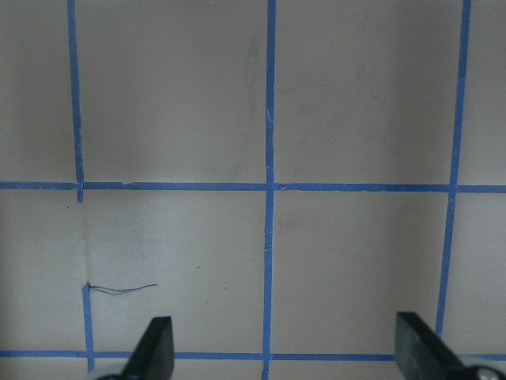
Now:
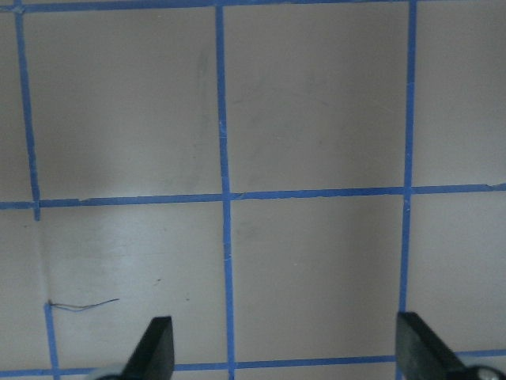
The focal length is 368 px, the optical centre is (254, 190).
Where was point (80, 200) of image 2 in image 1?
[124, 184]
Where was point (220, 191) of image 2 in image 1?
[265, 181]
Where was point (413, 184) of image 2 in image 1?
[458, 183]
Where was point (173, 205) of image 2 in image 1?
[216, 193]
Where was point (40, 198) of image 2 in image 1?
[84, 180]
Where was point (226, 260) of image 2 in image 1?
[266, 250]
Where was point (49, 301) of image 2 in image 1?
[88, 283]
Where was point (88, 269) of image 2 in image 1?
[128, 253]
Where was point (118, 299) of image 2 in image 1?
[157, 285]
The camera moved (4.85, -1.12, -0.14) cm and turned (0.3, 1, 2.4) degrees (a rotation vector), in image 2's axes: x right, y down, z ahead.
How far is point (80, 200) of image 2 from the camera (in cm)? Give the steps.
In image 1: (124, 184)
Lens distortion: small
Without the rotation = (124, 184) rotated by (-0.3, -1, -2.4) degrees = (117, 192)
Shift in x = 117 - 80 = 37 px
Pixels from centre = 117 - 254 = -137 px
Depth = (focal length × move right - pixels from centre × move ahead) / shift = (368 × 4.85 - (-137) × (-0.14)) / 37 = (1784.8 - 19.18) / 37 = 1765.62 / 37 = 47.7 cm
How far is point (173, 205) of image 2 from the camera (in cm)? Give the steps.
In image 1: (216, 193)
Lens distortion: small
Without the rotation = (216, 193) rotated by (-0.3, -1, -2.4) degrees = (210, 197)
Shift in x = 210 - 173 = 37 px
Pixels from centre = 210 - 254 = -44 px
Depth = (focal length × move right - pixels from centre × move ahead) / shift = (368 × 4.85 - (-44) × (-0.14)) / 37 = (1784.8 - 6.16) / 37 = 1778.64 / 37 = 48.1 cm
